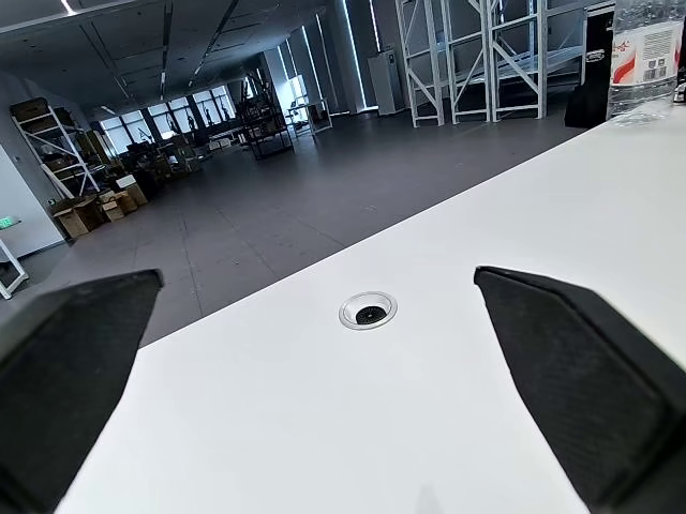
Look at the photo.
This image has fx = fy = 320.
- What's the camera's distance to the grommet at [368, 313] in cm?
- 36.7cm.
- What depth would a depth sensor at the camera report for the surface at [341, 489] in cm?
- 20.7cm.
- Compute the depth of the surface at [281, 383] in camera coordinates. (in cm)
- 30.7cm.
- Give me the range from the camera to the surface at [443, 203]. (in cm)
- 60.4cm.
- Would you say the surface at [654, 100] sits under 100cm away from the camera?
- Yes.
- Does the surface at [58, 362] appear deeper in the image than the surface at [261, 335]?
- No.
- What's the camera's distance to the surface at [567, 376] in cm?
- 6.1cm.
